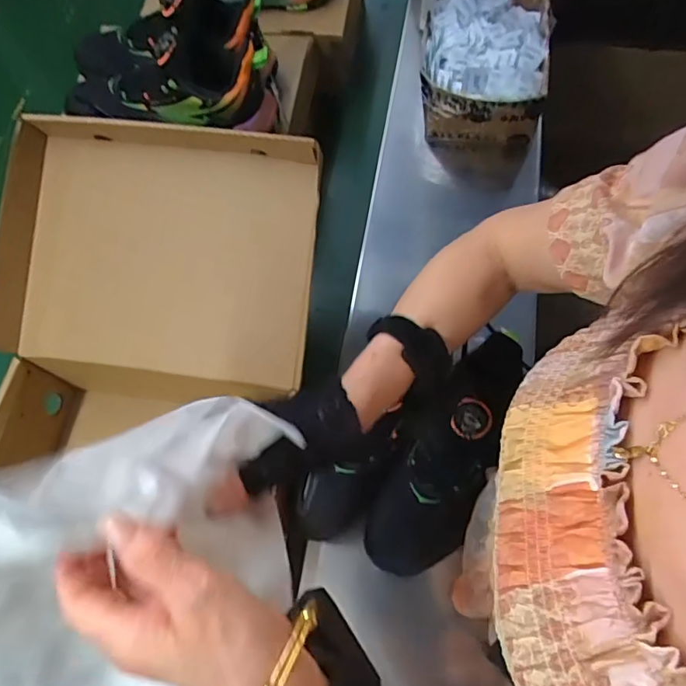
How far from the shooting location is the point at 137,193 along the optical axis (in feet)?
1.870

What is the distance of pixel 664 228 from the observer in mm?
252

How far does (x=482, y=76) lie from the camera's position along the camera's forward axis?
2.301ft

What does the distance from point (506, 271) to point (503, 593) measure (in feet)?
0.763

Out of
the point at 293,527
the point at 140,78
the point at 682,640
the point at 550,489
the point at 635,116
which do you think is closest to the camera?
the point at 682,640

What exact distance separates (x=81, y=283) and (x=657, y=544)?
587 millimetres

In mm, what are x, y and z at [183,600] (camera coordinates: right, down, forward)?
(-71, 116, 243)

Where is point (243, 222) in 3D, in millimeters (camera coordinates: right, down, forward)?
(-111, -136, 590)

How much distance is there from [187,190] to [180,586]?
43.9cm

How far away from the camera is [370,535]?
54.5cm

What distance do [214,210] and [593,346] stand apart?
430 millimetres

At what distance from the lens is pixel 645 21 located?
0.923m

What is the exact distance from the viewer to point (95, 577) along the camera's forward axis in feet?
0.931

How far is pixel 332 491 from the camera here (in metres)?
0.535

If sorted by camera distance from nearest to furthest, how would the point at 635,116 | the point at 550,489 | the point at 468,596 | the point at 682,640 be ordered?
the point at 682,640 < the point at 550,489 < the point at 468,596 < the point at 635,116

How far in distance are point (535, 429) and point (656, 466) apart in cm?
9.7

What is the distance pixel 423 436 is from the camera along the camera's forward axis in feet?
1.730

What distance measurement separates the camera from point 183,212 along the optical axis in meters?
0.580

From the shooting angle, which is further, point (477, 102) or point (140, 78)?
point (477, 102)

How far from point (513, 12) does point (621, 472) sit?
2.510 ft

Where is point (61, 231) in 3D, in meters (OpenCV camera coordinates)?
(-0.304, -0.122, 0.580)

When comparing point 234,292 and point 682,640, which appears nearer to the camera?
point 682,640

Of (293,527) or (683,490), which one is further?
(293,527)
